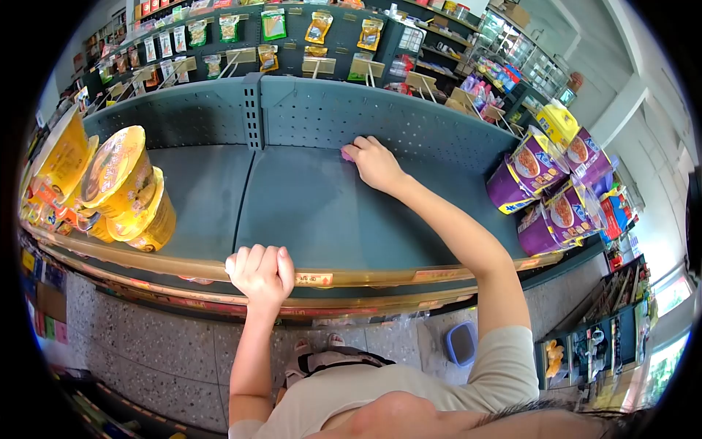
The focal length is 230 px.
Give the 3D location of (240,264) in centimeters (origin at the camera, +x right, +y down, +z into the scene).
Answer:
(-15.9, 5.4, 26.1)

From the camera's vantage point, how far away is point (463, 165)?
0.526 m

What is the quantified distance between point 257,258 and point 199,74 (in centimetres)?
191.8

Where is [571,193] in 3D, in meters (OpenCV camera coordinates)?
(0.448, -0.062, 0.317)

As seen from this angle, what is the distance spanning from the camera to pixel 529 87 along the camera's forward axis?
1318mm

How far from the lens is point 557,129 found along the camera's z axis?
54.9 cm

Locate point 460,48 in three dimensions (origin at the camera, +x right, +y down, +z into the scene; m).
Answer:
(1.676, -2.945, 2.658)

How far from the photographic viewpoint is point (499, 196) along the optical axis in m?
0.489

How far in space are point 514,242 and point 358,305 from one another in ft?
1.826

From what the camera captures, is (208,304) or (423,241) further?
(208,304)

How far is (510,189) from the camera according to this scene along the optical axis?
0.453 metres

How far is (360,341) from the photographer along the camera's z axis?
1352 millimetres

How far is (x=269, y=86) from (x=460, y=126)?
38.6cm

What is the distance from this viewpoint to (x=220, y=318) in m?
1.154

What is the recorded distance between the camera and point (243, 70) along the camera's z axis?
1417mm

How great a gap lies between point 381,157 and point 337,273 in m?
0.211

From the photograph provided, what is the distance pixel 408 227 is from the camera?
40.5 centimetres

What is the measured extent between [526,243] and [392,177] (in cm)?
40.0

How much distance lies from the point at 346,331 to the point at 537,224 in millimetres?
1283
